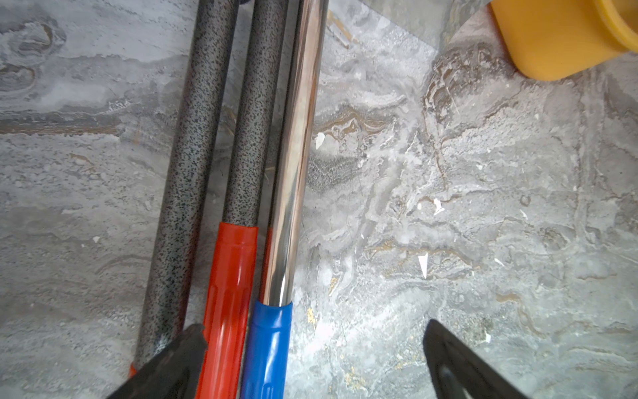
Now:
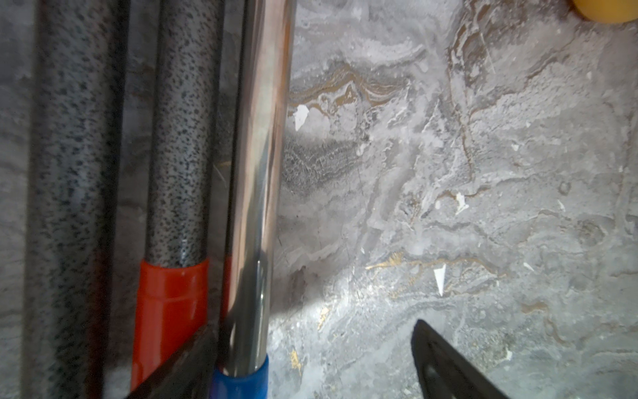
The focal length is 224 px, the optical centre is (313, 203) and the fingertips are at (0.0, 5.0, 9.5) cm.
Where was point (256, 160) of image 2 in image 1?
[293, 163]
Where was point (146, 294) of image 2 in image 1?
[222, 240]
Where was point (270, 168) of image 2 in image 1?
[301, 170]
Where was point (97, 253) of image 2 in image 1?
[198, 214]
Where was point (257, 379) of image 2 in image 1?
[285, 311]
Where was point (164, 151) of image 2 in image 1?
[242, 155]
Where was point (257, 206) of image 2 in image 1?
[292, 192]
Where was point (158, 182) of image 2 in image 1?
[237, 172]
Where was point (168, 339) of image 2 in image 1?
[233, 271]
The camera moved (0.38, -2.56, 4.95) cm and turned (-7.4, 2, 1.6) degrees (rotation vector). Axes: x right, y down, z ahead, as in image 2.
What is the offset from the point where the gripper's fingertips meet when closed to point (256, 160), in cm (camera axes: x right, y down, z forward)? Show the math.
Same point in image 1: (293, 163)
Lens distortion: small
Corrected for the turn = (293, 163) rotated by (7.4, -2, -1.6) degrees = (283, 133)
Parallax in x = 283 − 256 = 27 px
Pixels from centre = 283 − 313 = -30 px
Depth = (focal length × move right − pixels from centre × move ahead) / parallax = (224 × 0.38 − (-30) × 4.95) / 27 = (85.12 − (-148.5)) / 27 = 233.62 / 27 = 8.7 cm
Right of the camera = (x − centre x) × depth / focal length = (256 − 313) × 8.7 / 224 = -2.2 cm
Down from the camera = (y − centre y) × depth / focal length = (160 − 203) × 8.7 / 224 = -1.7 cm
From the fingertips = (right, down, depth) − fingertips = (-2.2, -1.7, 8.7) − (0.0, 5.0, 9.5) = (-2.2, -6.7, -0.8) cm
Would the fingertips close on that exact spot? no
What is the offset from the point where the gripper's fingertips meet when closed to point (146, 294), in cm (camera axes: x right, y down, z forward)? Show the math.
Same point in image 1: (222, 240)
Lens distortion: small
Corrected for the turn = (222, 240) rotated by (7.4, -2, -1.6) degrees = (215, 214)
Parallax in y = 214 − 294 = -80 px
Pixels from centre = 214 − 203 = 11 px
Depth = (focal length × move down − pixels from centre × move ahead) / parallax = (224 × (-2.56) − 11 × 4.95) / (-80) = (-573.44 − 54.45) / (-80) = -627.89 / (-80) = 7.8 cm
Right of the camera ≈ -5.9 cm
Down from the camera ≈ 3.0 cm
From the fingertips = (right, down, depth) − fingertips = (-5.9, 3.0, 7.8) − (0.0, 5.0, 9.5) = (-5.9, -2.0, -1.7) cm
Would the fingertips close on that exact spot? no
